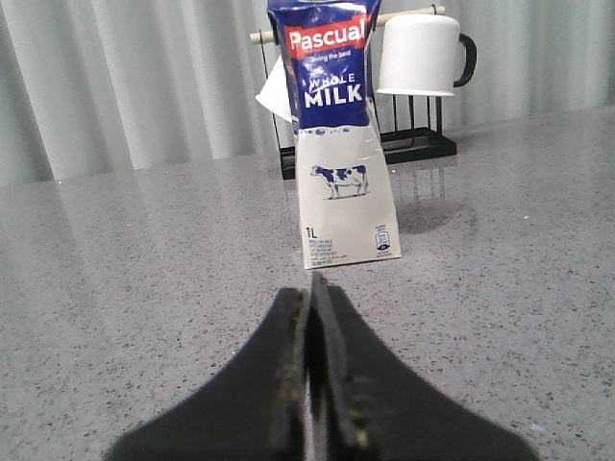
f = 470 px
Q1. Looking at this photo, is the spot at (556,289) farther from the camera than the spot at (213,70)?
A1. no

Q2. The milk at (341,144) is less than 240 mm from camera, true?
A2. no

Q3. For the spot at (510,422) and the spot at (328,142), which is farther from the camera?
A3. the spot at (328,142)

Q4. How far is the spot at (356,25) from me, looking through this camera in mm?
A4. 291 mm

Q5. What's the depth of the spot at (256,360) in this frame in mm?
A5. 80 mm

